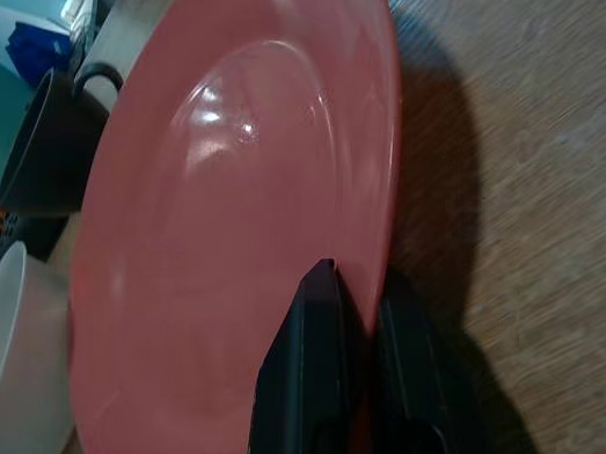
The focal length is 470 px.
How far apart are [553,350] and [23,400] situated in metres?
0.215

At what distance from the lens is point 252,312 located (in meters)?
0.135

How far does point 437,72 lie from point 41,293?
0.674 feet

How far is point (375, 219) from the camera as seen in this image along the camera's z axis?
8.6 centimetres

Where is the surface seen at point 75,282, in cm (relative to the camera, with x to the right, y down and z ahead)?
(-11.1, 2.7, 23.1)

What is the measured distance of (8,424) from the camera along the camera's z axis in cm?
20.4

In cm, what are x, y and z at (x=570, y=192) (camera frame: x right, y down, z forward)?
(4.8, -0.6, 8.6)

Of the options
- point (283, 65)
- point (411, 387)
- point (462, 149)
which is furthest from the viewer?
point (283, 65)

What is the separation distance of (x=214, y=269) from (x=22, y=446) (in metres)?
0.138

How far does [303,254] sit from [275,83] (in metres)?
0.067

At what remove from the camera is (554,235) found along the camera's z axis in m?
0.086

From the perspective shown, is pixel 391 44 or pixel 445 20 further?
pixel 445 20

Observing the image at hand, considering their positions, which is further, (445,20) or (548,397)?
(445,20)

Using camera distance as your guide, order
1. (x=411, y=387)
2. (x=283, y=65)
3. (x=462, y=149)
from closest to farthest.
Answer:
(x=411, y=387), (x=462, y=149), (x=283, y=65)

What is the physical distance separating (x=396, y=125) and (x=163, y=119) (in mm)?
165

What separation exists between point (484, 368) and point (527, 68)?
0.062 metres

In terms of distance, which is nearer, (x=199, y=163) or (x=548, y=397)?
(x=548, y=397)

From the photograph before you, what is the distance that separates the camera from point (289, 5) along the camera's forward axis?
0.493 ft

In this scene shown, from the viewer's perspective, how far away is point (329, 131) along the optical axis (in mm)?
128

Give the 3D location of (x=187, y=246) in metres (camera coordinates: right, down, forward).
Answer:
(-0.044, 0.007, 0.180)

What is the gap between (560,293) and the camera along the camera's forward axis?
3.24 inches

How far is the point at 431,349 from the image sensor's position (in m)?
0.073

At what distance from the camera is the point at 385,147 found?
0.279 ft
